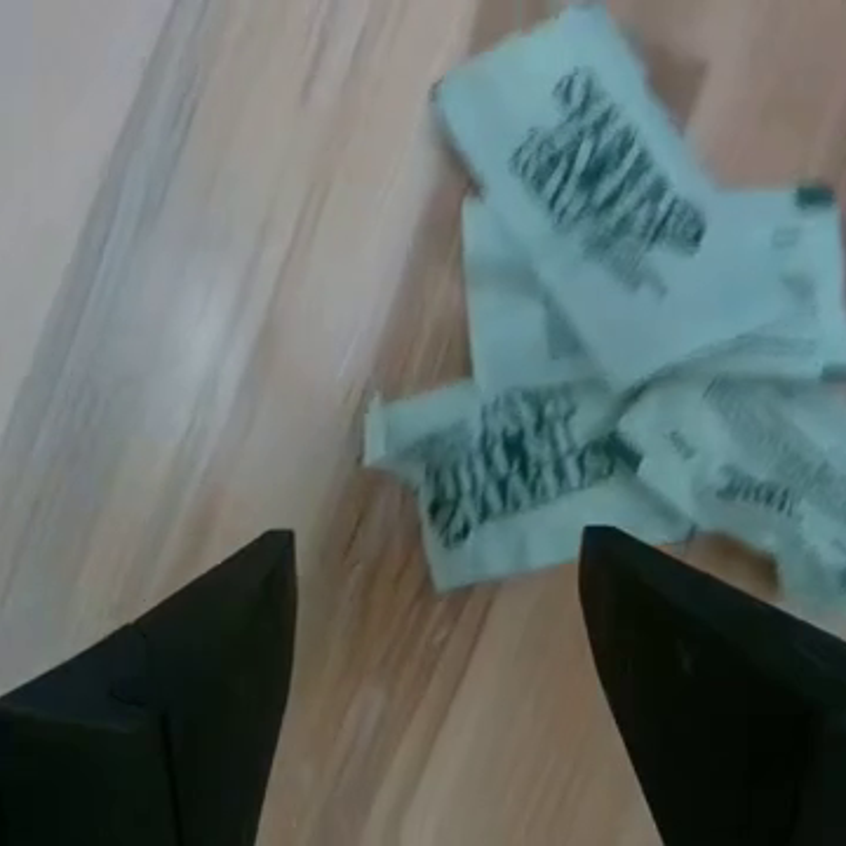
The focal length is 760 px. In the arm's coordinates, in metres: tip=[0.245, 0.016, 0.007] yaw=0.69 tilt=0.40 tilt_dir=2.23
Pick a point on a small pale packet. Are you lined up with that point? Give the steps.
Small pale packet: pixel (515, 459)
Going straight down, the gripper lands at: (440, 554)
Error right in the picture: about 0.011 m
Error up in the picture: about 0.015 m
Picture right, in the arm's axes = (cos(yaw), sin(yaw)) = (cos(0.69), sin(0.69)) = (0.771, 0.637)
Picture up, in the arm's axes = (-sin(yaw), cos(yaw)) = (-0.637, 0.771)
Move = error right * picture right + error up * picture up = 0.011 * (0.771, 0.637) + 0.015 * (-0.637, 0.771) = (-0.001, 0.019) m
New position = tip + move = (0.245, 0.016) + (-0.001, 0.019) = (0.244, 0.035) m
Length of the move = sqrt((-0.001)^2 + 0.019^2) = 0.019 m
Lined up (within 0.02 m)? 0.019 < 0.02, so yes
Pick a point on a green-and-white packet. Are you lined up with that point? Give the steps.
Green-and-white packet: pixel (656, 273)
Going straight down, the gripper lands at: (440, 554)
Error right in the picture: about 0.033 m
Error up in the picture: about 0.043 m
Picture right, in the arm's axes = (cos(yaw), sin(yaw)) = (cos(0.69), sin(0.69)) = (0.771, 0.637)
Picture up, in the arm's axes = (-sin(yaw), cos(yaw)) = (-0.637, 0.771)
Move = error right * picture right + error up * picture up = 0.033 * (0.771, 0.637) + 0.043 * (-0.637, 0.771) = (-0.002, 0.054) m
New position = tip + move = (0.245, 0.016) + (-0.002, 0.054) = (0.243, 0.070) m
Length of the move = sqrt((-0.002)^2 + 0.054^2) = 0.054 m
Lined up (within 0.02 m)? 0.054 >= 0.02, so no
